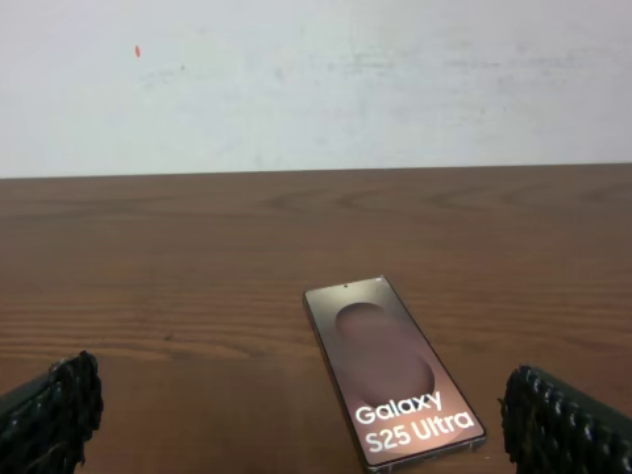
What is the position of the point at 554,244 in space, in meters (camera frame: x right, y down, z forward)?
(0.238, 0.007, 0.432)

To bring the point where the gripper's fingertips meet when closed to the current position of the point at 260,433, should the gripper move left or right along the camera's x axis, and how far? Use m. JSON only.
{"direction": "left", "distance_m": 0.030}

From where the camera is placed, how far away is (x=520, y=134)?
1.888 ft

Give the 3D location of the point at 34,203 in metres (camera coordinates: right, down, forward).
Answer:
(-0.347, -0.041, 0.513)

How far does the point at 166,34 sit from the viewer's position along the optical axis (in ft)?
1.575

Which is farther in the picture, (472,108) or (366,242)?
(472,108)

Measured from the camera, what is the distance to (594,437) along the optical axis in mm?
70

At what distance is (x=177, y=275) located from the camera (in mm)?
390

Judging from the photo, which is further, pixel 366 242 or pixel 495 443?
pixel 366 242

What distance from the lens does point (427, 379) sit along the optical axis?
28.0 cm

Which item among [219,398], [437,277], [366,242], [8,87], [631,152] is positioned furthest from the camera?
[631,152]

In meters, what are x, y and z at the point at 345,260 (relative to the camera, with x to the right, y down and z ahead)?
(0.028, 0.022, 0.411)

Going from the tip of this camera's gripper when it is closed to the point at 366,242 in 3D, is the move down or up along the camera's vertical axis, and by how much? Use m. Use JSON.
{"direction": "up", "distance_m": 0.028}

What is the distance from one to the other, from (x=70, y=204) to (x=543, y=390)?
0.550m

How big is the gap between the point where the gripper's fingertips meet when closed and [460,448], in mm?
194

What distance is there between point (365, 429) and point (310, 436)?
0.111 ft

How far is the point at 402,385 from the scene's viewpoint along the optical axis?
0.909ft

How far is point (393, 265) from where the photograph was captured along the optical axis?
402 mm

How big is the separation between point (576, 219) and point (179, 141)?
1.573ft

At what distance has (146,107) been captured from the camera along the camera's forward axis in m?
0.521

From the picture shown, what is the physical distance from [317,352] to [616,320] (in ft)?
0.778

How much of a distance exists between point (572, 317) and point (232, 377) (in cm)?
26.7

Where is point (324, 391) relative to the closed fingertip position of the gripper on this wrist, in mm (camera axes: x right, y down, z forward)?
(9, 69, 188)

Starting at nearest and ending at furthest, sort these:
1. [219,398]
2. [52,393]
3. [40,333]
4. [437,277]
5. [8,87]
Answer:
[52,393] → [219,398] → [40,333] → [437,277] → [8,87]

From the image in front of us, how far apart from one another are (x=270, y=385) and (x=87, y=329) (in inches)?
6.25

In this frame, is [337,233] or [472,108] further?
[472,108]

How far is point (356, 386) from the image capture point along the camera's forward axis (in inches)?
10.90
